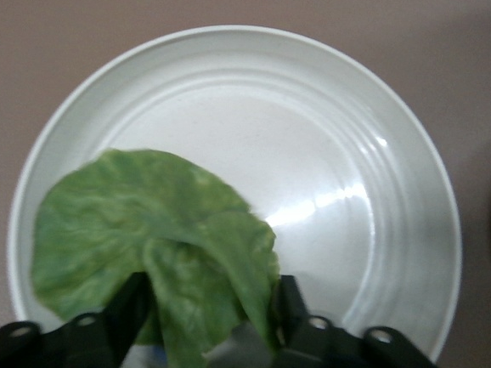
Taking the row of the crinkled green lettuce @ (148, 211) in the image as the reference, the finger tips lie below it.
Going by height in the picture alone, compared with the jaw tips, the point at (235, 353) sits lower.
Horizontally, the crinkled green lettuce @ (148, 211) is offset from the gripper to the left.
